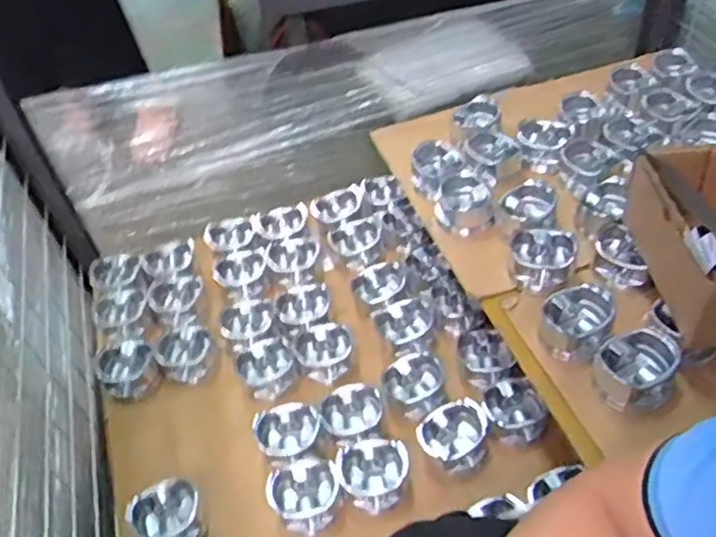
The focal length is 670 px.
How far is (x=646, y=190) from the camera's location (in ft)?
2.29

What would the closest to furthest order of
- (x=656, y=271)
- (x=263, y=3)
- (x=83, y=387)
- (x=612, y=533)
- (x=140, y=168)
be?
1. (x=612, y=533)
2. (x=656, y=271)
3. (x=83, y=387)
4. (x=140, y=168)
5. (x=263, y=3)

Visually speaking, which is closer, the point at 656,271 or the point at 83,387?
the point at 656,271

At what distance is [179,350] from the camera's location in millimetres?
867

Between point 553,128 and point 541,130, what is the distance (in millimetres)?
17

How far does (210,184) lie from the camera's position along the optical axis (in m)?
1.05

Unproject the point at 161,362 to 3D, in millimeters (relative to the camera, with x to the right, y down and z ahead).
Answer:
(-252, 120, 863)

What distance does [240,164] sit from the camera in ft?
3.42

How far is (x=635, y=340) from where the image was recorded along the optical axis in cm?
68.2

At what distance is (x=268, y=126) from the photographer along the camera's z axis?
100.0 cm

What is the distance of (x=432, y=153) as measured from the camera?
921mm

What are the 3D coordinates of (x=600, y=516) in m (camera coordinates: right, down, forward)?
(0.143, 0.146, 0.396)

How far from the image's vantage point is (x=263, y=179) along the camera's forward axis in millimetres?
1073

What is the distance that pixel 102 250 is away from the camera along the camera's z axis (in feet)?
3.60

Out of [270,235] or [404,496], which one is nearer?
[404,496]

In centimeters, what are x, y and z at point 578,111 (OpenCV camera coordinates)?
(31.5, -22.5, 96.2)

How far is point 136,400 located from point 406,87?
60.5 centimetres

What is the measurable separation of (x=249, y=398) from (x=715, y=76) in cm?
80.8

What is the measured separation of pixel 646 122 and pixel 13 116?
2.695 ft

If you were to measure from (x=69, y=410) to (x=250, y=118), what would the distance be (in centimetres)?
46.9

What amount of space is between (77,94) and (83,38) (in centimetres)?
60.1

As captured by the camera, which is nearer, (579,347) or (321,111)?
(579,347)

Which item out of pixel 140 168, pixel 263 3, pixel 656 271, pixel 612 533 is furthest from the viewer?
pixel 263 3
